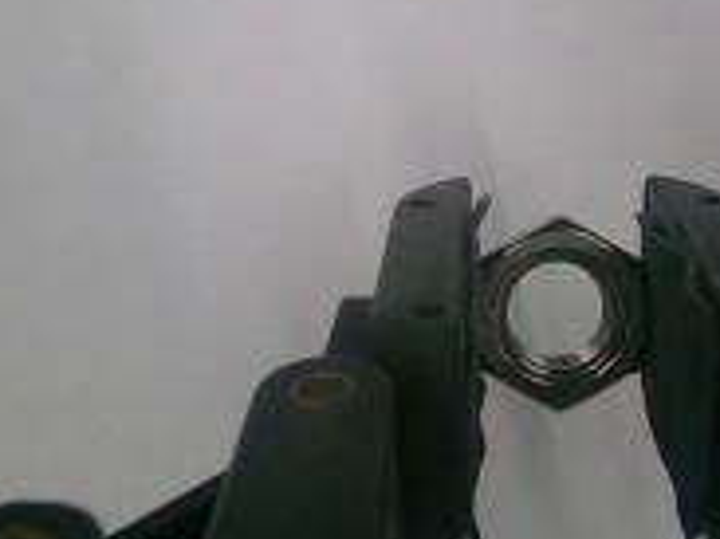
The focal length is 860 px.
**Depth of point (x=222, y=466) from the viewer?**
Depth: 145 mm.

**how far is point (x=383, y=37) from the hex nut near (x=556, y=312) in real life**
approx 53 mm

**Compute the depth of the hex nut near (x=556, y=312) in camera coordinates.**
Depth: 131 mm.

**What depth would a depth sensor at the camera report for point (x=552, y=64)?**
Looks like 138 mm.

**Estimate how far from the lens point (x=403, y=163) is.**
141 mm from the camera.

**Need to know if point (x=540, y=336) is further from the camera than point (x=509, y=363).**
Yes

